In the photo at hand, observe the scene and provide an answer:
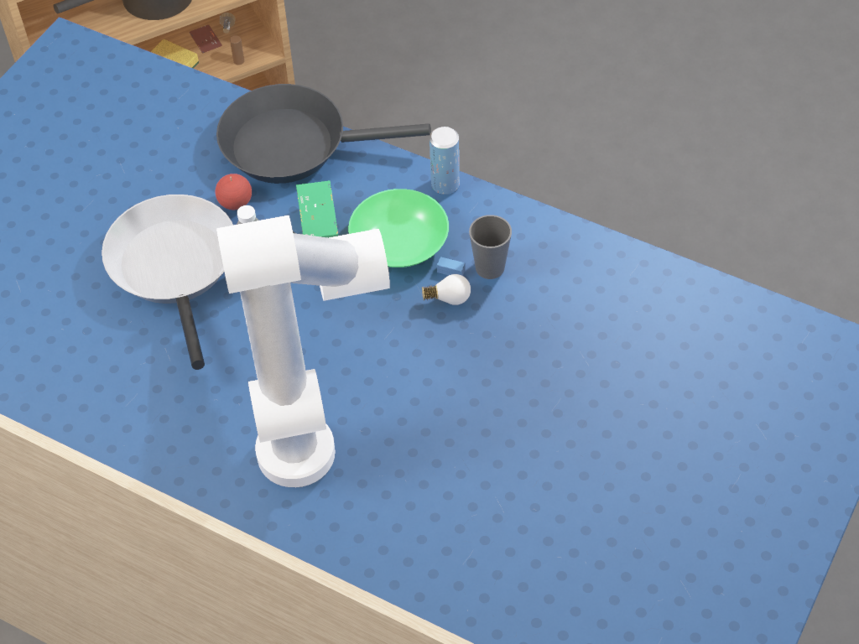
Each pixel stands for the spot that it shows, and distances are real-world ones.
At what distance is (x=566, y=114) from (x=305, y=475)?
6.641 ft

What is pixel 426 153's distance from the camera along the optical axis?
13.673 ft

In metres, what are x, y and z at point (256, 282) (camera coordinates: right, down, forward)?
(-0.249, -0.057, 2.216)

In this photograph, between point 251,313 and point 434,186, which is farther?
point 434,186

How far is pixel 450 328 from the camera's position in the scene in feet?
8.807

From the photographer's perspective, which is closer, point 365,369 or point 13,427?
point 13,427

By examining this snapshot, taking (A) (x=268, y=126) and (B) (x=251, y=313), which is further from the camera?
(A) (x=268, y=126)

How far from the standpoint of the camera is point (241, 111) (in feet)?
9.738

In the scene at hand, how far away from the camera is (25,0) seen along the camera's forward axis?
11.680 feet

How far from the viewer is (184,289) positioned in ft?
9.002

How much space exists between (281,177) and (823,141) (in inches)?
74.28

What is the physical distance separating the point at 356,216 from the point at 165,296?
1.218 feet

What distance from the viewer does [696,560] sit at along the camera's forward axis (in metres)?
2.409

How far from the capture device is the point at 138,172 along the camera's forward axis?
2916mm

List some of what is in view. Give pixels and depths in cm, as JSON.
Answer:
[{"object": "bulb", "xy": [449, 290], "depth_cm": 267.6}]

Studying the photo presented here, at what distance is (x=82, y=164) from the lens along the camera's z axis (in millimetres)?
2931

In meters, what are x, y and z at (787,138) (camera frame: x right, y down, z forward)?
(0.967, -0.495, 4.166)

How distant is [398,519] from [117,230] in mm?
776
